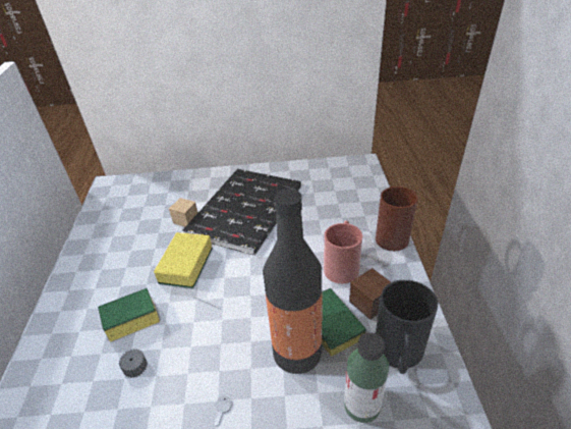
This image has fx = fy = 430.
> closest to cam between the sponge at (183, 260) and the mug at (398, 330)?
mug
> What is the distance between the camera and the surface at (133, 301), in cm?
70.6
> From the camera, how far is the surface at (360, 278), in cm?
70.1
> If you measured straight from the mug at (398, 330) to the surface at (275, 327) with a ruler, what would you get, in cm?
16.7
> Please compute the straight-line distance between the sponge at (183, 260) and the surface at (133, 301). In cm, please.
11.7
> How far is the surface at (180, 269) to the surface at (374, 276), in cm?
34.1
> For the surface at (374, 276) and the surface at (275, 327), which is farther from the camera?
surface at (374, 276)
